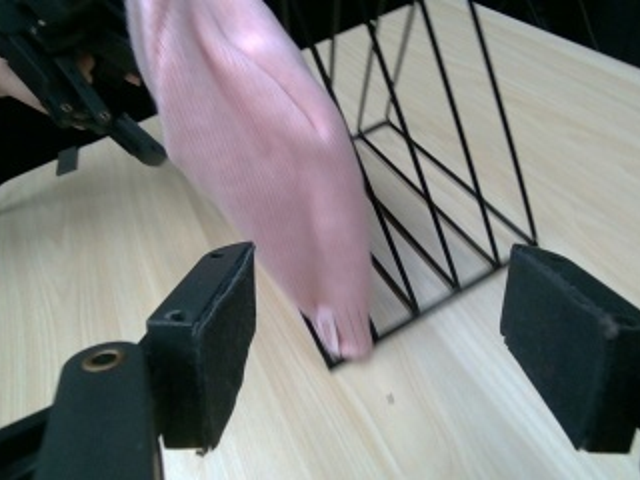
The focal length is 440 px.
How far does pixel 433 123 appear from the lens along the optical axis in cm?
39.6

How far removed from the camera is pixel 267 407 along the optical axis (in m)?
0.258

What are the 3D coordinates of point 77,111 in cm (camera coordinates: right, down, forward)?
(-16.1, -8.6, 29.3)

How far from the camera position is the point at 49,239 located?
407mm

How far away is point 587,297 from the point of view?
7.3 centimetres

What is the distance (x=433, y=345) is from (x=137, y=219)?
0.282 metres

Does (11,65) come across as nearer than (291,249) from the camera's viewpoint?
No

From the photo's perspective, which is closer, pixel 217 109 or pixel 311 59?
pixel 217 109

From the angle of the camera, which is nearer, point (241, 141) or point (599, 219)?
point (241, 141)

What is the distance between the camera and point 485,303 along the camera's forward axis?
27.0 cm

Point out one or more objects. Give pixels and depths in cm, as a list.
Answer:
- cloth [255, 159]: 18.5 cm
- rack [445, 171]: 35.1 cm

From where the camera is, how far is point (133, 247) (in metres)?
0.375

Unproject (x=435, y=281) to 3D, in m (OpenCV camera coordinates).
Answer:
(0.077, 0.027, 0.287)

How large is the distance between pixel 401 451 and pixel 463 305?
9.6cm

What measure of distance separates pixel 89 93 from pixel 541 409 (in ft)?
1.106

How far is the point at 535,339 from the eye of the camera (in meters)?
0.088

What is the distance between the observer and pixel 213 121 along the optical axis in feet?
0.576

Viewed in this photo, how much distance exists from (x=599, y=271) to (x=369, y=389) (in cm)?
16.4
